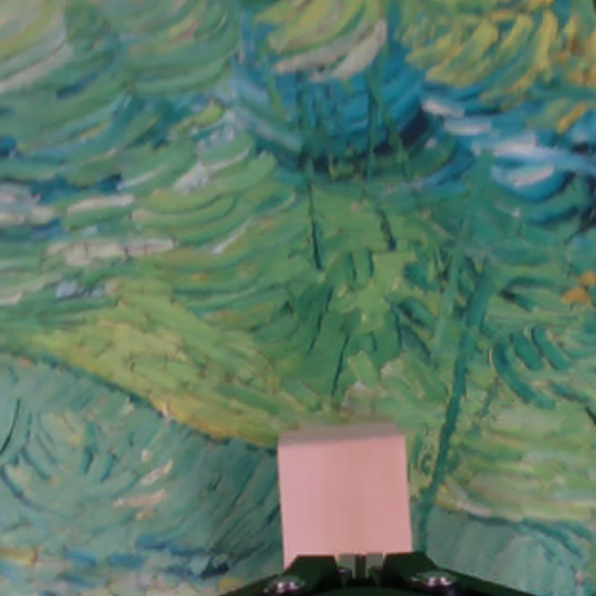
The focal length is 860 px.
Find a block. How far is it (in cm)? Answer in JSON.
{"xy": [345, 490], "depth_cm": 39.5}
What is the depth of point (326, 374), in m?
0.45
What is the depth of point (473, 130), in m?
0.45
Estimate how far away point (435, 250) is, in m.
0.45
